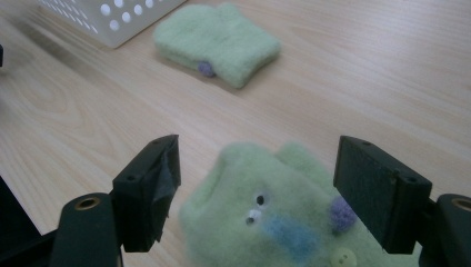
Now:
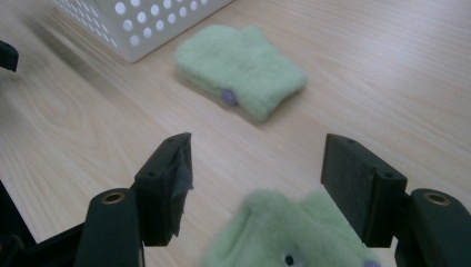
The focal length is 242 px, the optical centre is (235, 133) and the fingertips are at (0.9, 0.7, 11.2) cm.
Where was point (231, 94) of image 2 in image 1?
[207, 64]
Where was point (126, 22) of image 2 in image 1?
[103, 7]
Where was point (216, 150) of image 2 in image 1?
[195, 118]
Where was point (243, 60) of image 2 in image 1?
[217, 32]
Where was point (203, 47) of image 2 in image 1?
[180, 25]
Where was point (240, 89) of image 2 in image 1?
[215, 59]
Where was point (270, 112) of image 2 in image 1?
[246, 79]
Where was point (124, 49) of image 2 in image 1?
[106, 35]
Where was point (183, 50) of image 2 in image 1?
[161, 30]
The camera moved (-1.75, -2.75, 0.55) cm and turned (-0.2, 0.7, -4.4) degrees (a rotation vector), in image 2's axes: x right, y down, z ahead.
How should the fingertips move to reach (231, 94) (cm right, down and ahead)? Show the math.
Same point in image 1: (207, 64)
Lens distortion: small
Without the rotation = (207, 64) rotated by (0.2, -0.7, 4.4) degrees = (209, 61)
Parallax in y = 61 - 94 = -33 px
Pixels from centre = 61 - 133 = -72 px
Depth = (focal length * move down - pixels from centre * move ahead) / parallax = (242 * (-2.75) - (-72) * 0.55) / (-33) = (-665.5 - (-39.6)) / (-33) = -625.9 / (-33) = 19.0 cm
Right of the camera = (x - centre x) * depth / focal length = (231 - 235) * 19.0 / 242 = -0.3 cm
Down from the camera = (y - centre y) * depth / focal length = (94 - 133) * 19.0 / 242 = -3.1 cm
From the fingertips = (right, down, depth) - fingertips = (-0.3, -3.1, 19.0) - (0.9, 0.7, 11.2) = (-1.2, -3.8, 7.8) cm
Would the fingertips close on that exact spot? no
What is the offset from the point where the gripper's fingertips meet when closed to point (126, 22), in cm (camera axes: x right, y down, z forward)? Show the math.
Same point in image 1: (103, 7)
Lens distortion: small
Without the rotation = (103, 7) rotated by (0.2, -0.7, 4.4) degrees = (109, -5)
Parallax in y = -5 - 22 = -27 px
Pixels from centre = -5 - 133 = -138 px
Depth = (focal length * move down - pixels from centre * move ahead) / parallax = (242 * (-2.75) - (-138) * 0.55) / (-27) = (-665.5 - (-75.9)) / (-27) = -589.6 / (-27) = 21.8 cm
Right of the camera = (x - centre x) * depth / focal length = (126 - 235) * 21.8 / 242 = -9.8 cm
Down from the camera = (y - centre y) * depth / focal length = (22 - 133) * 21.8 / 242 = -10.0 cm
From the fingertips = (right, down, depth) - fingertips = (-9.8, -10.0, 21.8) - (0.9, 0.7, 11.2) = (-10.7, -10.7, 10.6) cm
Would the fingertips close on that exact spot? no
